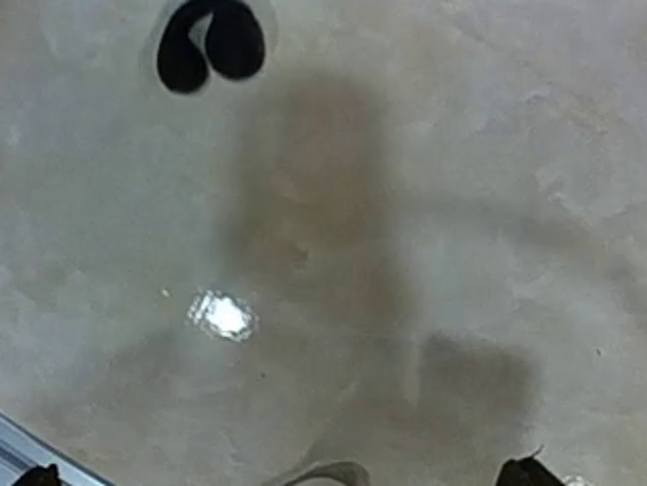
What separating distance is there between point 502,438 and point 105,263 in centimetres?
12.2

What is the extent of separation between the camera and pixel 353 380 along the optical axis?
0.187m

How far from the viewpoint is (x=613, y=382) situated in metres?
0.180

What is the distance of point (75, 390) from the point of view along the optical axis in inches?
7.79

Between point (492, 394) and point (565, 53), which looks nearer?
point (565, 53)

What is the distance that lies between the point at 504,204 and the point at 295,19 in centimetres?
6.9

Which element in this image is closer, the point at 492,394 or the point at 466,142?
the point at 466,142

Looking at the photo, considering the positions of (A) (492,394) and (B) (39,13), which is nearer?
(B) (39,13)

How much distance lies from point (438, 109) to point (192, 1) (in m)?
0.065

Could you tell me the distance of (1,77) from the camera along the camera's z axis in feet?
0.559

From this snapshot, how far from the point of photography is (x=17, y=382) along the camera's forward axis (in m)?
0.200

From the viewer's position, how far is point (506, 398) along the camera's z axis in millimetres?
185

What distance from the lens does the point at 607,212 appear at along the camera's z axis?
0.545 feet

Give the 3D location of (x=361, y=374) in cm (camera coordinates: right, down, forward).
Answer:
(1.1, 3.6, 18.6)

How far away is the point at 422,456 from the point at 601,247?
0.254ft

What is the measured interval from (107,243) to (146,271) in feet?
0.043

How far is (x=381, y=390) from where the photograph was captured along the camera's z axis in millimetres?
187

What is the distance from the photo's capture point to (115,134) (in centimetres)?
17.2

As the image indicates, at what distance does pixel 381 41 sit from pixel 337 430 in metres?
0.107

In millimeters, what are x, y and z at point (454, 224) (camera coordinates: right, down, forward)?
(33, -4, 171)

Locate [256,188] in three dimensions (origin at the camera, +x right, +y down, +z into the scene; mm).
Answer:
(-17, -14, 173)
